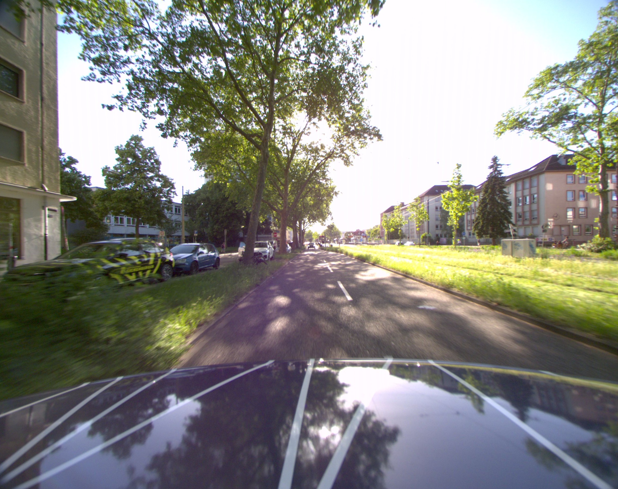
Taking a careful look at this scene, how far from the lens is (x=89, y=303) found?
2728mm

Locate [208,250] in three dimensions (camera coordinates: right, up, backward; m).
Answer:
(-5.39, -0.33, -12.45)

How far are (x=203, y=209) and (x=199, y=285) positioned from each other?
36.5 metres

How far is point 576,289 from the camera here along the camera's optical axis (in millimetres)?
6546

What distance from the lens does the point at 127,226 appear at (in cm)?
4641

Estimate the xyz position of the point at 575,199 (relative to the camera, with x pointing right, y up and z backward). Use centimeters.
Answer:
(5055, 855, -4286)

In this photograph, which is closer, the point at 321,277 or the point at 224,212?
the point at 321,277

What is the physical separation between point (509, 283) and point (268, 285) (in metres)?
8.45

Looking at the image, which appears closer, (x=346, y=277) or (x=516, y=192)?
(x=346, y=277)

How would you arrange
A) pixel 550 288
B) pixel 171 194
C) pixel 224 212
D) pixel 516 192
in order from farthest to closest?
pixel 516 192, pixel 224 212, pixel 171 194, pixel 550 288

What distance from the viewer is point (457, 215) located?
22.2 metres

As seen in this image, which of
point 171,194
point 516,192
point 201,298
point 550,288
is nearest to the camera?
point 201,298

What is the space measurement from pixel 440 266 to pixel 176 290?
12711mm

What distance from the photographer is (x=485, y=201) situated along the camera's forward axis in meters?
46.5

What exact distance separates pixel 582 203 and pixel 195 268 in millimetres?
66137

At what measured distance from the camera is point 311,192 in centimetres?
4317

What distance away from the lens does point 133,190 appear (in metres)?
25.5

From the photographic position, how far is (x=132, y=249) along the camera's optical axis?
716 cm

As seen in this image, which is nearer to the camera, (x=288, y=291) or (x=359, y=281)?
(x=288, y=291)

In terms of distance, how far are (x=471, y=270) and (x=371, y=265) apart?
5371 mm

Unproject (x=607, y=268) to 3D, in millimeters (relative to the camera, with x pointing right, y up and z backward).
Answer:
(11464, -913, -8683)

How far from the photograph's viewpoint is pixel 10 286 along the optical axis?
256 cm

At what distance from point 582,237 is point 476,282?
5857 cm
